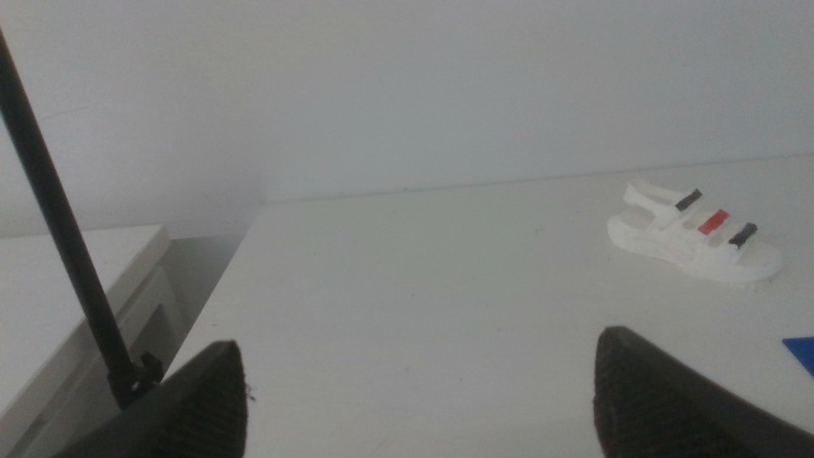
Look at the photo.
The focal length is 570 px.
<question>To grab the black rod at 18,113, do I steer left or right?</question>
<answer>left</answer>
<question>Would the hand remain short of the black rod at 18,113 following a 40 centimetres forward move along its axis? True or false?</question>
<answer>False</answer>
